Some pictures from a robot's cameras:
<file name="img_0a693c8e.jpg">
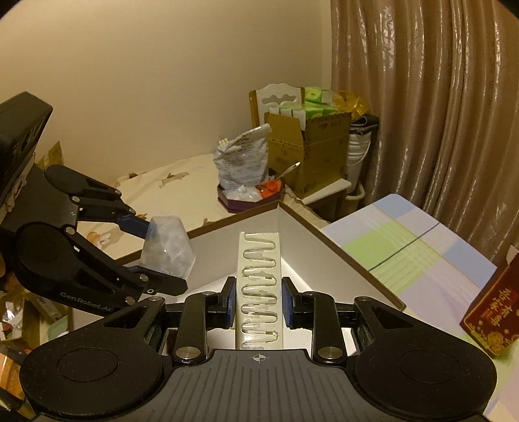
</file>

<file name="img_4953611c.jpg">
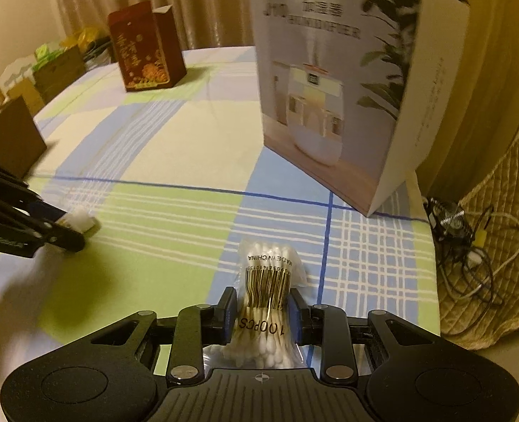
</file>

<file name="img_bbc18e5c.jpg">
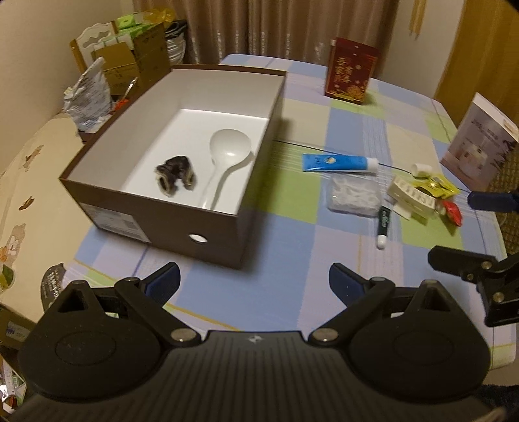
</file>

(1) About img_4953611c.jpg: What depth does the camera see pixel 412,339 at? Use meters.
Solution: 0.07 m
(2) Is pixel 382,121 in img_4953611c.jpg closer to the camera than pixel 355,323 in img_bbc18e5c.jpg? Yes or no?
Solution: no
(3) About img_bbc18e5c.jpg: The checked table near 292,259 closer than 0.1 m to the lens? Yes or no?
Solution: no
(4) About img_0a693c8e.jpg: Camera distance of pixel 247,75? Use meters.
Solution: 1.39 m
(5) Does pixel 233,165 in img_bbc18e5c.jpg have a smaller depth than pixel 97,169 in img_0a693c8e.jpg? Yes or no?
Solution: yes
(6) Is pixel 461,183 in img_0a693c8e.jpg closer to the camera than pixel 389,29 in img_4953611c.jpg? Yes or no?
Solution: no
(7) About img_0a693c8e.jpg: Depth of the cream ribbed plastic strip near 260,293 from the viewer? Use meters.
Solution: 0.12 m
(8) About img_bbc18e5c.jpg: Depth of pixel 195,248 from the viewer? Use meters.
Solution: 0.28 m
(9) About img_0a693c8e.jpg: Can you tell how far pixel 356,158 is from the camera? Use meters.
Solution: 1.34 m
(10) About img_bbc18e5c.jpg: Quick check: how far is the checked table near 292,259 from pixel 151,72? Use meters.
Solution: 1.28 m
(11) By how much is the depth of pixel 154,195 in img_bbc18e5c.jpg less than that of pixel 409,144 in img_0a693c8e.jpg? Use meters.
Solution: 0.81 m
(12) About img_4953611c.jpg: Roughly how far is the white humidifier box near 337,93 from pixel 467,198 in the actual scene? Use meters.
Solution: 0.69 m
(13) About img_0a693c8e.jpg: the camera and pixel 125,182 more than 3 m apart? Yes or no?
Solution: no
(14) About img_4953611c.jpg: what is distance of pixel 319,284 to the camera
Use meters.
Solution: 0.17 m
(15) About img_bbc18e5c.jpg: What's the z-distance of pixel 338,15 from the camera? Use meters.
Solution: 1.11 m
